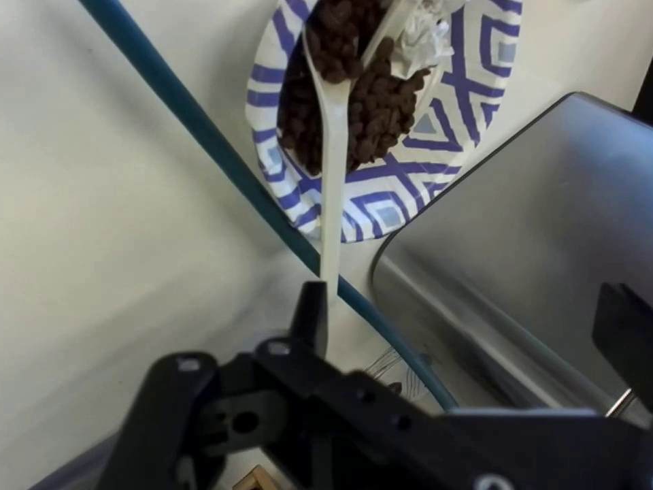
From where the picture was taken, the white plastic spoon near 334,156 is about eight inches away.
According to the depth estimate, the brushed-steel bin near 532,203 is thirteen inches from the camera.
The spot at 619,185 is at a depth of twelve inches.
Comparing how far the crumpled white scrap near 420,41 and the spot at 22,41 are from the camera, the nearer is the spot at 22,41.
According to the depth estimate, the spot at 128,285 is nine inches from the camera.
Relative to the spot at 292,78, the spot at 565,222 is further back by four inches.
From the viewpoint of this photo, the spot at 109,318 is nine inches away.
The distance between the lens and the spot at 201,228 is nine inches.
